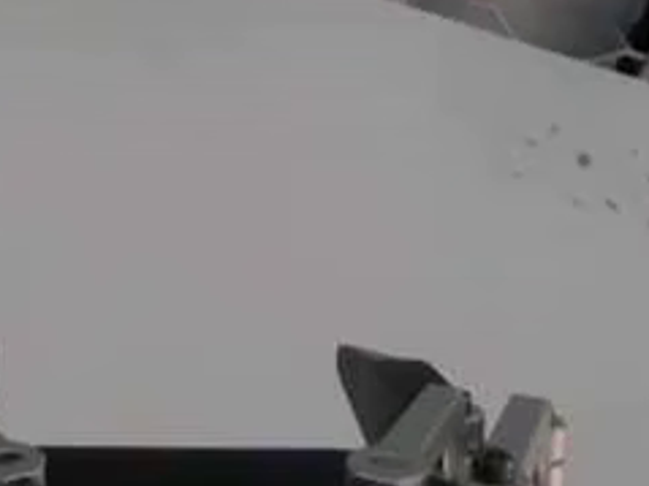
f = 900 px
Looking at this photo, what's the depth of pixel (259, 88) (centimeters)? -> 48.9 cm
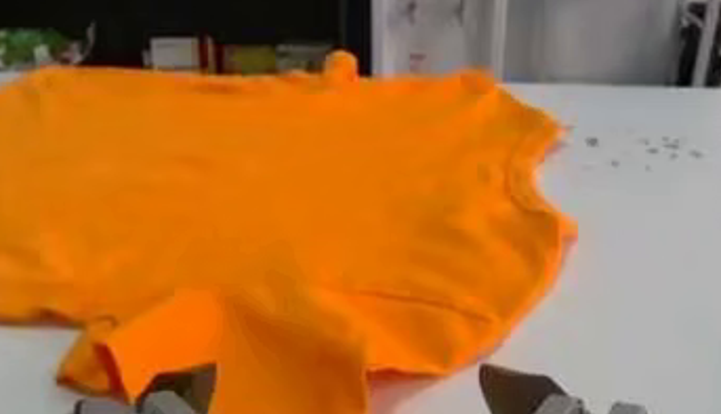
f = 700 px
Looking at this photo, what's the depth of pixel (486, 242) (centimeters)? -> 38.5 cm
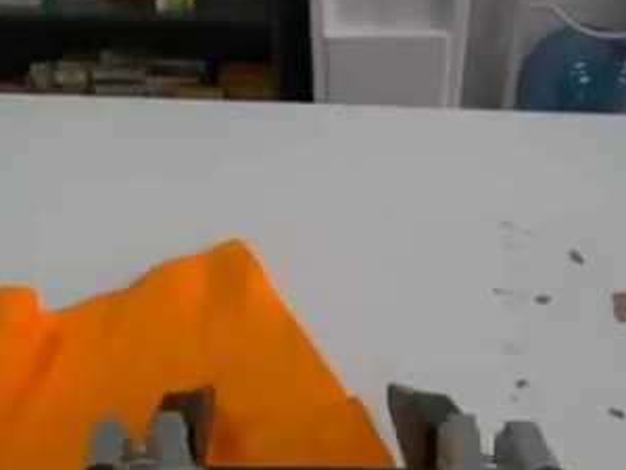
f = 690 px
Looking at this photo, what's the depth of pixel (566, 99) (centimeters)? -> 142.6 cm
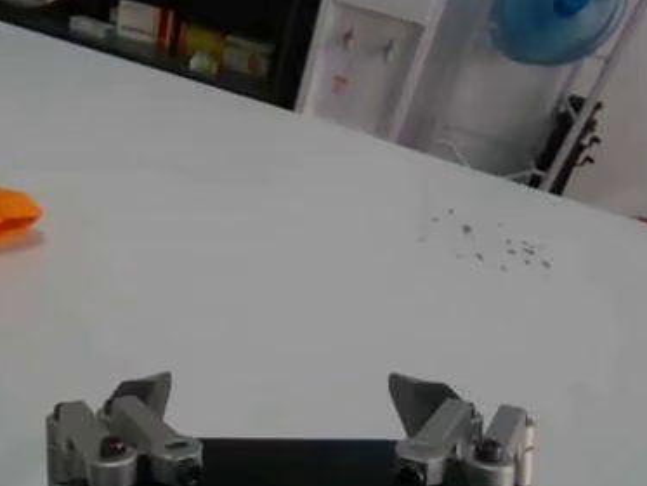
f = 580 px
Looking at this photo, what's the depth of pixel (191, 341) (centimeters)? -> 32.0 cm
